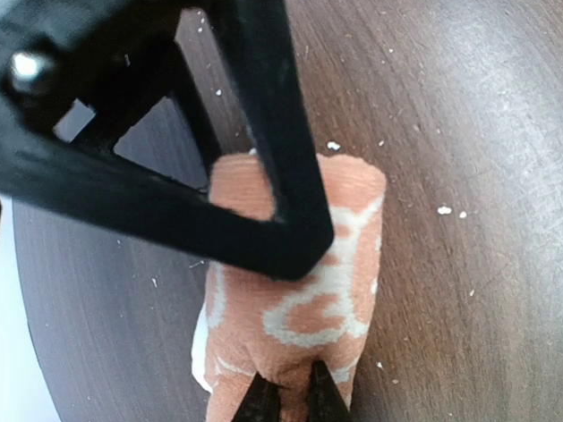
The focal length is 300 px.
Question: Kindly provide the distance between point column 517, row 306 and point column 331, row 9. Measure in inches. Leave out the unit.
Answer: 5.9

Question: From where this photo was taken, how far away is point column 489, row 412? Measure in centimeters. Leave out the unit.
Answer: 8.2

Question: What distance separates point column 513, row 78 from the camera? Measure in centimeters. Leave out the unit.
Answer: 8.4

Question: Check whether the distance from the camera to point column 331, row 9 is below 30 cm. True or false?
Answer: true

